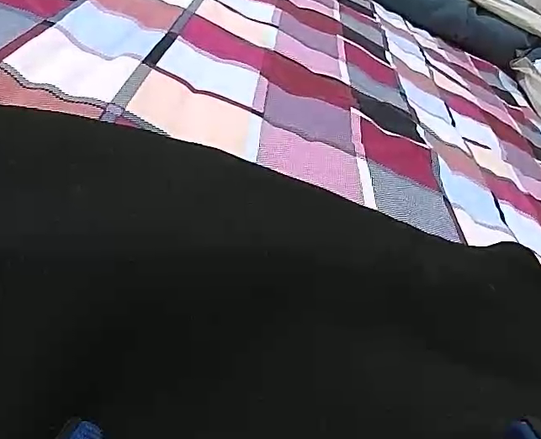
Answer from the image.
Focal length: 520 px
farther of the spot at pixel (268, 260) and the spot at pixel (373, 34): the spot at pixel (373, 34)
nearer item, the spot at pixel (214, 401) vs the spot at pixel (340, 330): the spot at pixel (214, 401)
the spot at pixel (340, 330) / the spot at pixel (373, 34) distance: 52 cm
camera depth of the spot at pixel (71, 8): 28 cm
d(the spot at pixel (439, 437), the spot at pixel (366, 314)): 5 cm
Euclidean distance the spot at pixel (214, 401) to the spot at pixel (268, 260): 5 cm
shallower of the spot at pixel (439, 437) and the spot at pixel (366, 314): the spot at pixel (439, 437)
